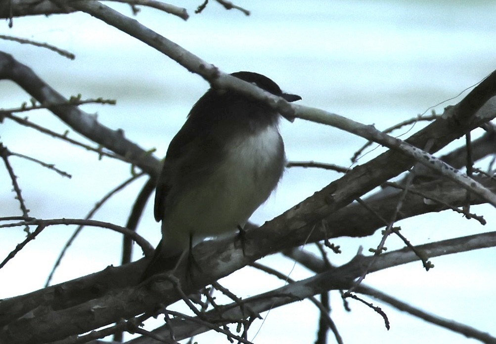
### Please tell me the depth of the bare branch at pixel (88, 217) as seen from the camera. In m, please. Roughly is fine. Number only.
0.65

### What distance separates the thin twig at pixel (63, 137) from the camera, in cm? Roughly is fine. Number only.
57

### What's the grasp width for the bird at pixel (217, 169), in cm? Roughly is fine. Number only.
6

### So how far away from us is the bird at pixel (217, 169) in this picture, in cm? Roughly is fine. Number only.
63

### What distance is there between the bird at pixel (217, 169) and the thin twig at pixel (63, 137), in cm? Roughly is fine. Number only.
10

